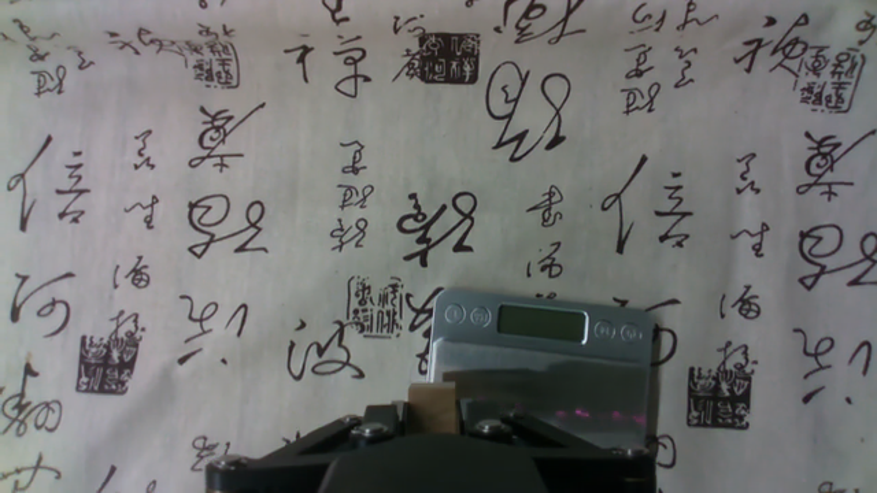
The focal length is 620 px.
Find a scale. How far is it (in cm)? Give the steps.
Pixel: (550, 356)
Endpoints: (432, 357), (648, 381)
Size in the image = √((648 - 432)² + (381 - 357)²) = 217 px
Actual size ≈ 10.1 cm
Depth = focal length · actual size / size in the image = 620 · 10.1 / 217 = 28.9 cm
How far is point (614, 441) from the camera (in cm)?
28.7
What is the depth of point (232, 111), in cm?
31.6
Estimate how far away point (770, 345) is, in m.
0.298
